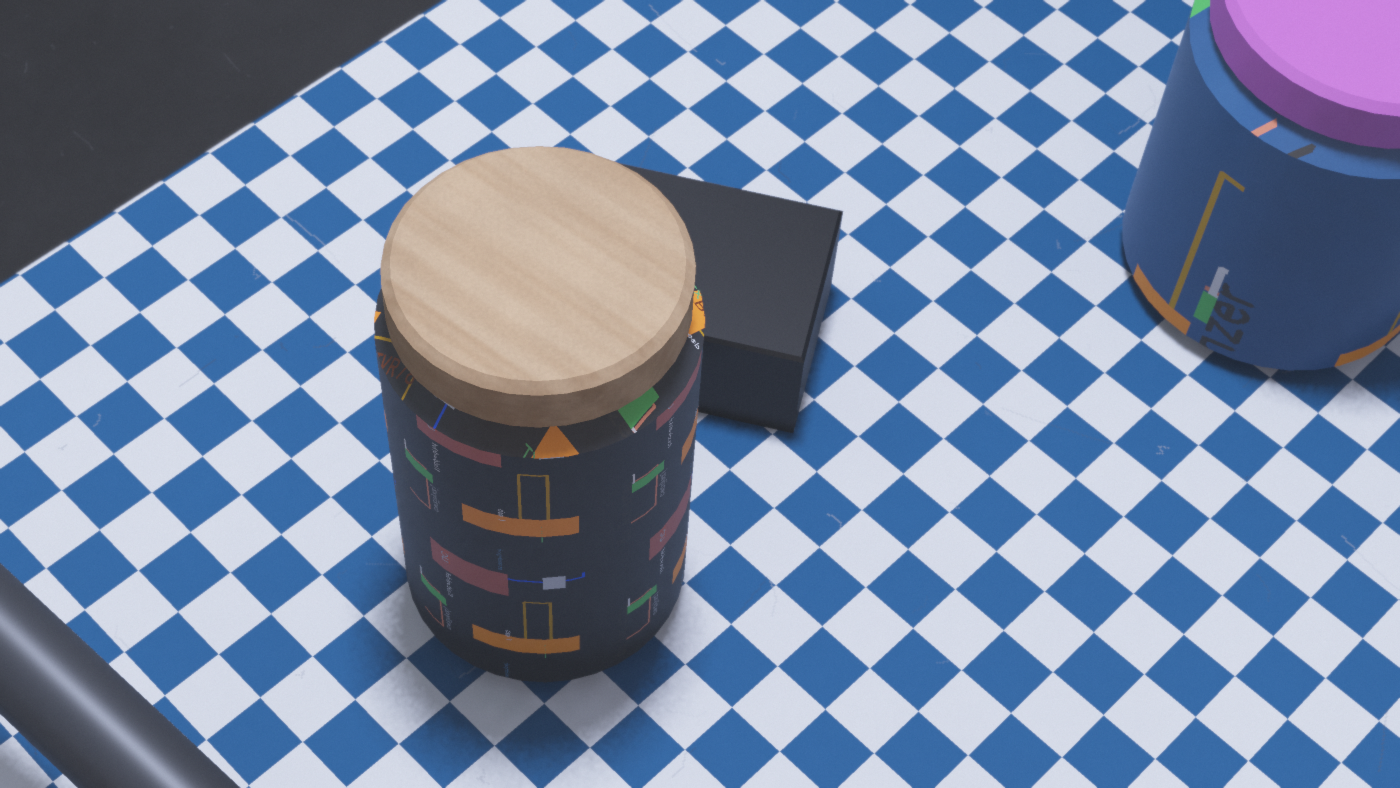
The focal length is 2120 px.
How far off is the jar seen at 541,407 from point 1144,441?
My estimate is 20.5 centimetres.
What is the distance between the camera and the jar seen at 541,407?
It's roughly 40.7 centimetres from the lens.
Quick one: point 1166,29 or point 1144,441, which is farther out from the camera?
I'd go with point 1166,29.
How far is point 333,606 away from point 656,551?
Roughly 9.1 centimetres in a straight line.
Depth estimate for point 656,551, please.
I'd estimate 47.1 centimetres.
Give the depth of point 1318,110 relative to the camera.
Roughly 48.7 centimetres.
